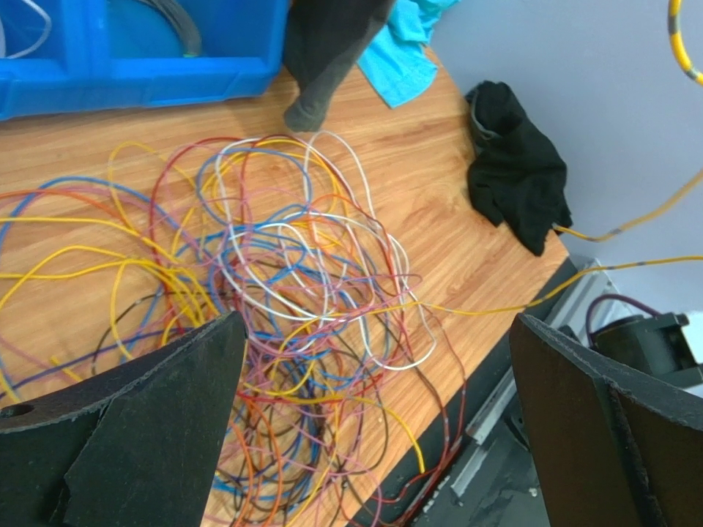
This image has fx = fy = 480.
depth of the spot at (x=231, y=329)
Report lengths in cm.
Approximately 13.9 centimeters.
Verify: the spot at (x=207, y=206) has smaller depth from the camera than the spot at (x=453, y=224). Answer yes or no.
yes
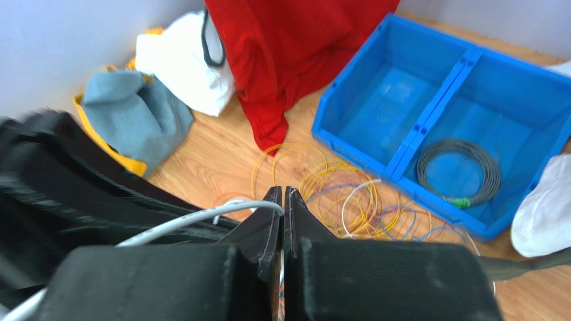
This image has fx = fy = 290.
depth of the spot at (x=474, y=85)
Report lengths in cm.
Approximately 48.1 centimeters.
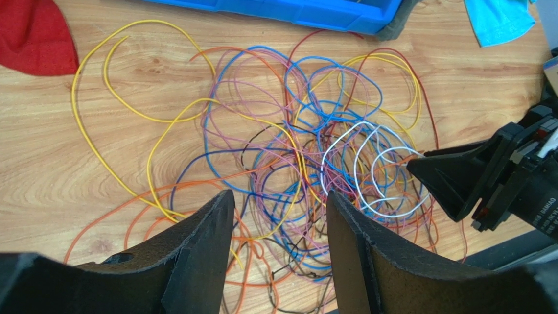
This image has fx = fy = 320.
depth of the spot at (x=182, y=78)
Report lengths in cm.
Approximately 31.8 centimeters.
